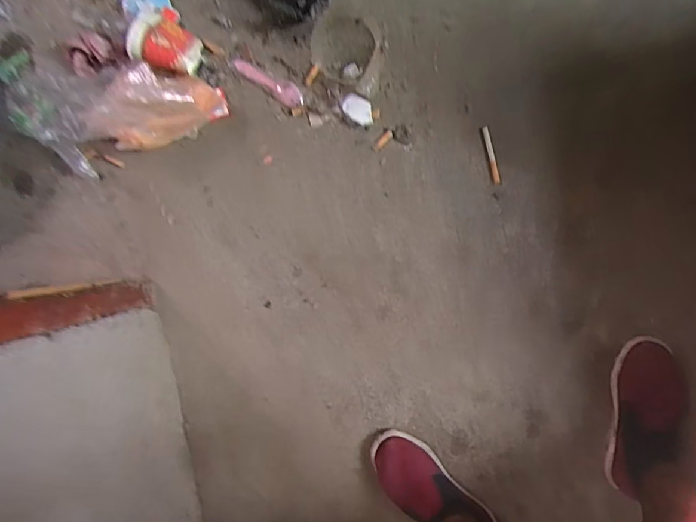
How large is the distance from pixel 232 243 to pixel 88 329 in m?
0.224

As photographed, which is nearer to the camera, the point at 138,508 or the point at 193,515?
the point at 138,508

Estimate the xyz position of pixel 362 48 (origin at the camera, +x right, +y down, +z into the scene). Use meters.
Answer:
(0.023, -0.314, 0.704)

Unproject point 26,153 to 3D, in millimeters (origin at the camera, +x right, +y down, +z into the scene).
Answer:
(-484, -161, 729)

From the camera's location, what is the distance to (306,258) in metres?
0.714

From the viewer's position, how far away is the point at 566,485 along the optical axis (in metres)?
0.711

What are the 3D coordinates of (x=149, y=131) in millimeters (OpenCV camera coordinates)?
(-280, -183, 680)

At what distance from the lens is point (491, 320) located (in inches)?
27.80

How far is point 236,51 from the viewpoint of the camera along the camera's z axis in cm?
71.3

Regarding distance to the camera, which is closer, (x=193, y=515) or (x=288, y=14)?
(x=288, y=14)

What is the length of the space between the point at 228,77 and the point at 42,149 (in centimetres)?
30.4

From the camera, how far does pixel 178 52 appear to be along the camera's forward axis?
26.83 inches

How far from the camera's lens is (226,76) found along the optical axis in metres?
0.712

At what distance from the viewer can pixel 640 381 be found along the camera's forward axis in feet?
2.197

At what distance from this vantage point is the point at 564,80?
26.45 inches

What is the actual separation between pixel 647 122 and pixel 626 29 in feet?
0.441

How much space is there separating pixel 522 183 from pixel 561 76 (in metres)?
0.159

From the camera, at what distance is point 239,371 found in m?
0.743

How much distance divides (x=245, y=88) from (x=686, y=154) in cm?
64.8

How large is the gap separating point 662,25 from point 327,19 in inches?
18.78
